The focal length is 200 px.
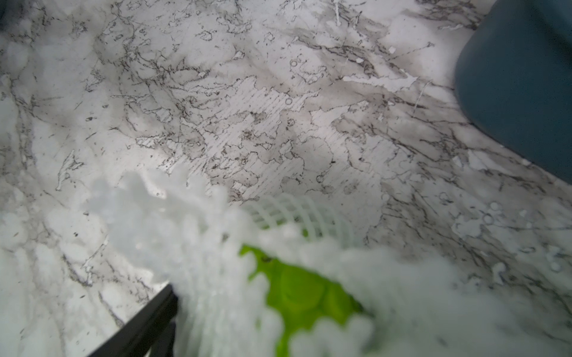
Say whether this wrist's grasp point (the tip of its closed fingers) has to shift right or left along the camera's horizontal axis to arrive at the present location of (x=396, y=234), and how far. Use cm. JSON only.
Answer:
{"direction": "right", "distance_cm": 7.1}

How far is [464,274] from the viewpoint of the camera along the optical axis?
111mm

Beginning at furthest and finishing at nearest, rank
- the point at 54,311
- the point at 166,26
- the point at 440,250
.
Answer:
the point at 166,26, the point at 54,311, the point at 440,250

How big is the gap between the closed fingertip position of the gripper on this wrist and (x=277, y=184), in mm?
61

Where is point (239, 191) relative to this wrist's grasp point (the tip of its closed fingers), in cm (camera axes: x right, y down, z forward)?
(-2.9, -3.9, 4.5)

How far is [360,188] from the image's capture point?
0.427ft

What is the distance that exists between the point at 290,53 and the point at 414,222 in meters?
0.147

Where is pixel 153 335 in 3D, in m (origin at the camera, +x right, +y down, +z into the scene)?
(-0.041, 0.050, 0.066)

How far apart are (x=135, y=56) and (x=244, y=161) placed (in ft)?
0.495

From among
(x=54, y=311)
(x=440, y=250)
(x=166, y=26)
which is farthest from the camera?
(x=166, y=26)

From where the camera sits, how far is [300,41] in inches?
6.58

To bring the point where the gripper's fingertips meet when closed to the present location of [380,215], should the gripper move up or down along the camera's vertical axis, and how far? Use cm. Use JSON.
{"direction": "up", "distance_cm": 2.6}

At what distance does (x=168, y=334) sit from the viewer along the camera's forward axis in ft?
0.251

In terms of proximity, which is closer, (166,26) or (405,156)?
(405,156)

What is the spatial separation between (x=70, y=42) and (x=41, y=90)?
55mm

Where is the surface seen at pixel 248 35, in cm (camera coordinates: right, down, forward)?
(-2.7, -11.3, 17.6)

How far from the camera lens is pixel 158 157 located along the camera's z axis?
15.6 centimetres

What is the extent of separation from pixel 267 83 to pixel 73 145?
17.2cm

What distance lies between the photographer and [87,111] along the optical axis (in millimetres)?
178

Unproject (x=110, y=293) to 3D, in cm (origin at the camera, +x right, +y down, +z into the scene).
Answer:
(-11.3, 7.6, 13.4)

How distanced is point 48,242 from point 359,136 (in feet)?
0.788

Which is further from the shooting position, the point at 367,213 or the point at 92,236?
the point at 92,236

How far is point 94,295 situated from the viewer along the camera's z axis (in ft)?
0.443

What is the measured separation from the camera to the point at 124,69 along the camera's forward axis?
0.186 m

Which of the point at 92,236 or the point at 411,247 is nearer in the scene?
the point at 411,247

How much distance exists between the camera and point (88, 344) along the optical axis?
0.127 metres

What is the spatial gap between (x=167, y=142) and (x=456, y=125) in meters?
0.208
